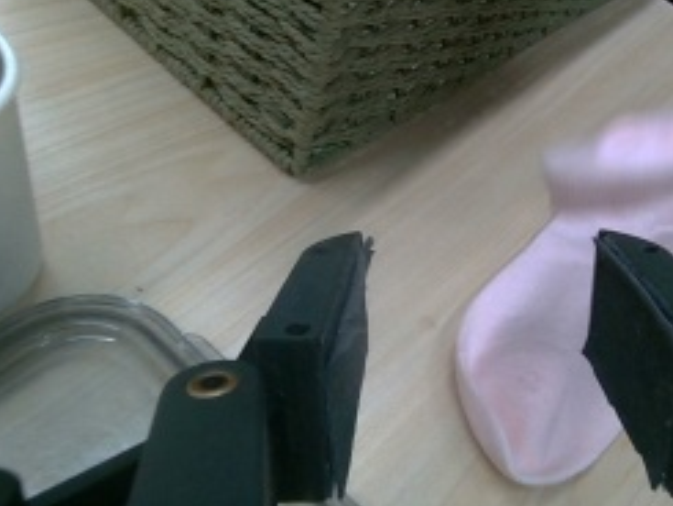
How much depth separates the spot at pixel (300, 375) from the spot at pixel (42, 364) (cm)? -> 10.2
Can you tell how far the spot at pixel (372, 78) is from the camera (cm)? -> 23.3
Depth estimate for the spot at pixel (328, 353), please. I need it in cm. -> 8.4
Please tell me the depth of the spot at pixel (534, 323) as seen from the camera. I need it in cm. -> 22.3
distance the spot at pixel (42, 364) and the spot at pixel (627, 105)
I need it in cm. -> 32.0
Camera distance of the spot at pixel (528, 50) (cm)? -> 34.3
